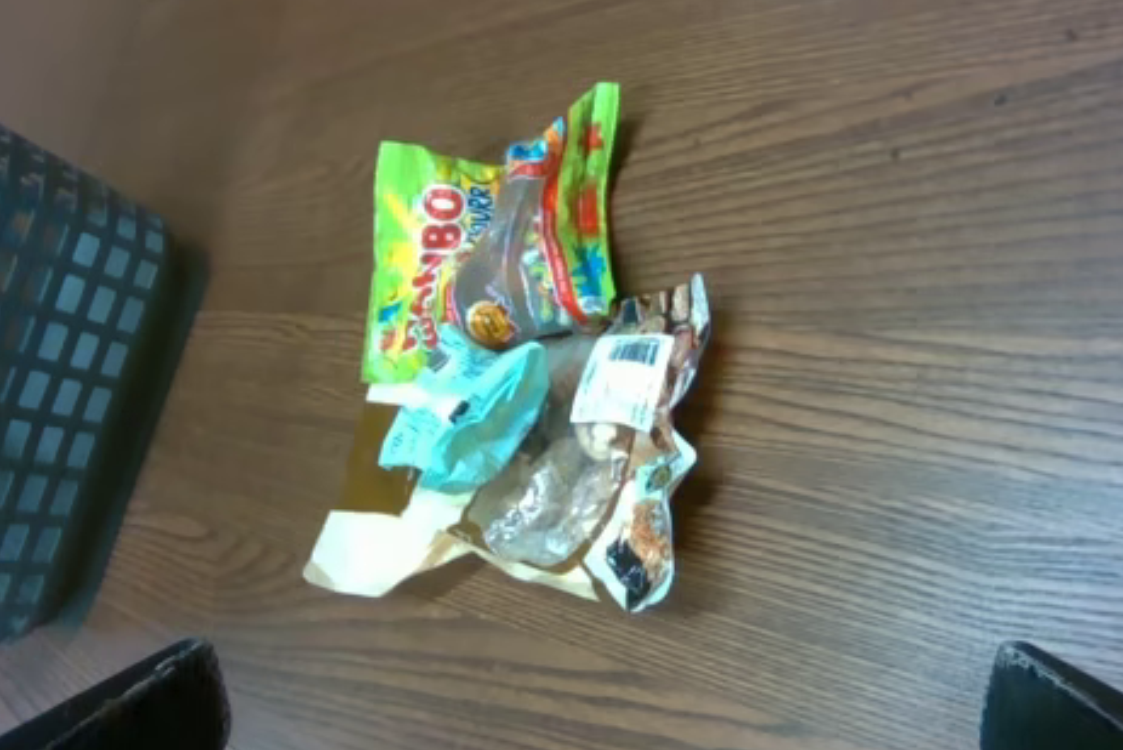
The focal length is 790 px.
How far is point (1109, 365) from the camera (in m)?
0.282
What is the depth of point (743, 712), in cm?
31.9
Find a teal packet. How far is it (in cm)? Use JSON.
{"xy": [452, 438], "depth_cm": 31.4}
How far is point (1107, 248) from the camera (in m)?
0.292
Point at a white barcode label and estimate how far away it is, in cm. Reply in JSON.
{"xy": [619, 389], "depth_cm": 35.4}
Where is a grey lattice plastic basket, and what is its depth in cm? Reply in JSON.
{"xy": [10, 280], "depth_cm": 53.6}
